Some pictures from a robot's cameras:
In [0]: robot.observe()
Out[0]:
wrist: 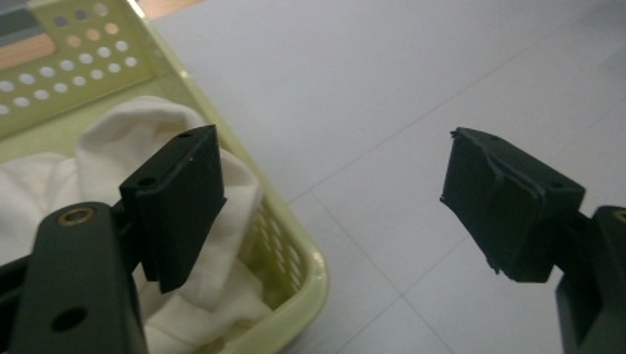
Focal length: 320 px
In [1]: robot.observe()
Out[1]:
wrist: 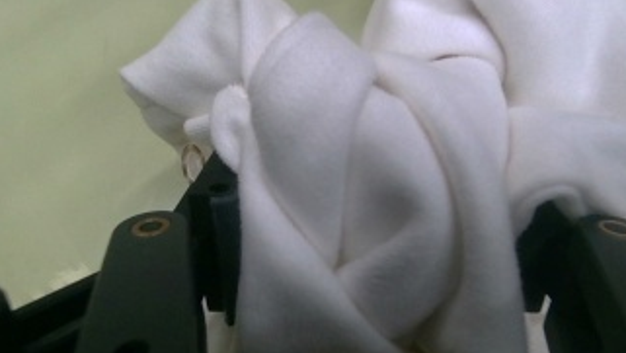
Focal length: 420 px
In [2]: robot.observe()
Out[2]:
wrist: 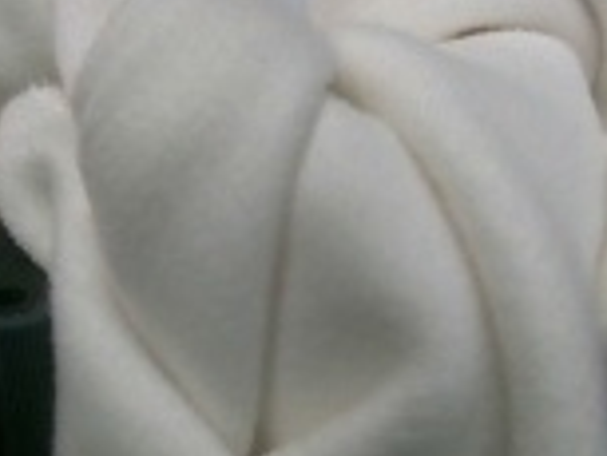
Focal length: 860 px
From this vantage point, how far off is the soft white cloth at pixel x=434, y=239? 0.074 m
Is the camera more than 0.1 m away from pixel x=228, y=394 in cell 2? no
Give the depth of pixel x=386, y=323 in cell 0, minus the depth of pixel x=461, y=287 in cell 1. 0.106 m
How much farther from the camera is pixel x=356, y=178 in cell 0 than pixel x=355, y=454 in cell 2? 0.161 m
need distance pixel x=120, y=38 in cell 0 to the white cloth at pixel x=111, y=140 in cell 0 0.203 m
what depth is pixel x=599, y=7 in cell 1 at 0.088 m
